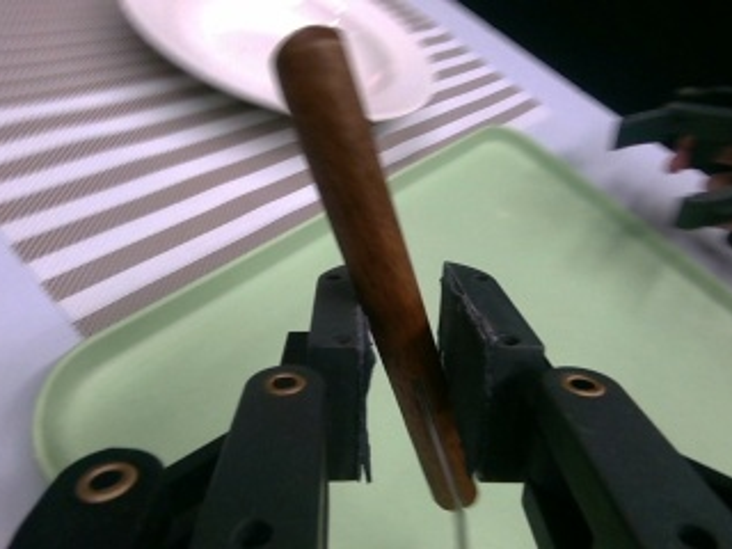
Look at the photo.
the striped placemat at (83,161) camera range (cm) = 23.7
sensor-to-pixel (28,259) distance (cm) = 19.7
distant one of pixel (303,197), pixel (410,156) = pixel (410,156)
point-to-point distance pixel (726,332)–the white plate at (220,46) (cm) = 39.7
the white plate at (220,46) range from camera (cm) = 33.2
pixel (115,92) camera range (cm) = 27.6
lens-to-pixel (335,399) distance (cm) = 7.7
